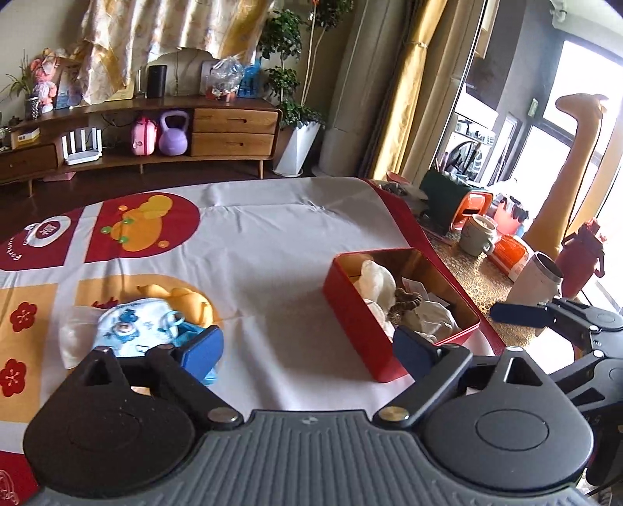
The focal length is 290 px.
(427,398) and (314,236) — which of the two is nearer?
(427,398)

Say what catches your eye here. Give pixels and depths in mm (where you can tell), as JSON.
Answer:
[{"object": "dark red bottle", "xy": [582, 259]}, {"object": "steel tumbler", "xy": [537, 280], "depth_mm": 435}, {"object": "brown scrunchie", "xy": [407, 302], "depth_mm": 359}, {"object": "red tin box", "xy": [352, 308], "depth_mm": 371}, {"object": "orange holder", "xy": [469, 206], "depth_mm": 660}, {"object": "tablecloth", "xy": [273, 241], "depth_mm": 515}]

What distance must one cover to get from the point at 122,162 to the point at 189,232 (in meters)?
1.306

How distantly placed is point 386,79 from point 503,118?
1.316m

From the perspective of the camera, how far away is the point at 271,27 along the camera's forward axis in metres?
1.278

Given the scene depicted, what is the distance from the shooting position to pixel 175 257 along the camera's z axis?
426 millimetres

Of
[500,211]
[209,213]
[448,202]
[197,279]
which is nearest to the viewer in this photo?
[197,279]

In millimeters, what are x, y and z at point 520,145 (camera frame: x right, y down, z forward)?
(2218, -1190, 2270)

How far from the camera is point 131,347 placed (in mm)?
256

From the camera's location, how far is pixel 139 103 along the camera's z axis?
1.284 m

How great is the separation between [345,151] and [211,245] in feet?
5.267

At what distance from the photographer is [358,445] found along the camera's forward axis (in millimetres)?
48

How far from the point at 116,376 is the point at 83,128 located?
6.139ft

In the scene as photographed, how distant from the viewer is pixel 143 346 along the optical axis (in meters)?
0.269

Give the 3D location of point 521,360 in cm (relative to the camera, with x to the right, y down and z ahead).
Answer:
(6.8, 3.2, 7.0)

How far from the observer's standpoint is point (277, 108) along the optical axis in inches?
61.49

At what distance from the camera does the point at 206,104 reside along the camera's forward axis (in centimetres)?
138.5

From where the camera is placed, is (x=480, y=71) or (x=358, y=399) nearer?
(x=358, y=399)
